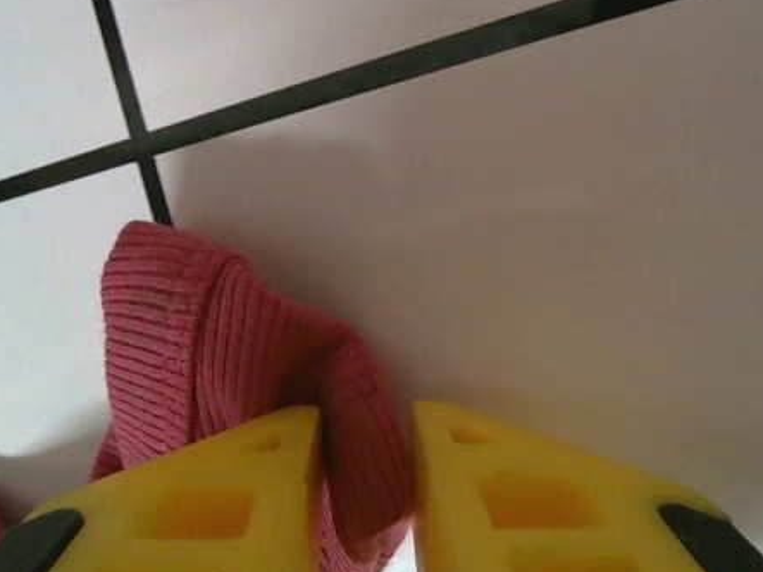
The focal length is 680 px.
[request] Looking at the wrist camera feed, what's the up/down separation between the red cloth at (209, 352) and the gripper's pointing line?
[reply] 1.0 cm up
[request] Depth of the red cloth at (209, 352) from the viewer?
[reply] 9.4 cm
